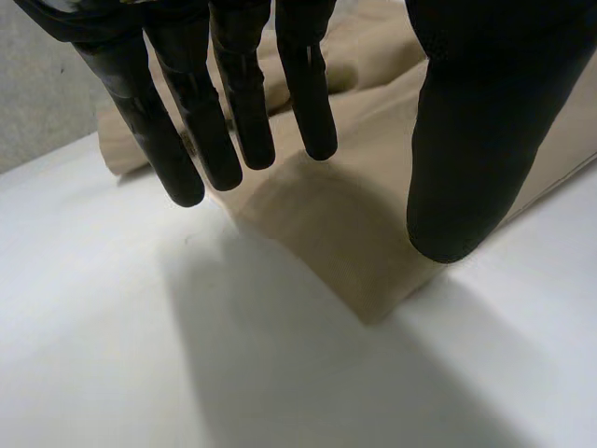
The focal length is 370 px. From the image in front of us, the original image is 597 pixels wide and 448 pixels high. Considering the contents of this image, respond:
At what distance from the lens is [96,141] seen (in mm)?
548

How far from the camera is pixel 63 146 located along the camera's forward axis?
0.593m

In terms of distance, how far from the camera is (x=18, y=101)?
55.8 centimetres

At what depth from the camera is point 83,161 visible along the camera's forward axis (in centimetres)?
47.6

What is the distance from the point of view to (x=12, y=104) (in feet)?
1.825
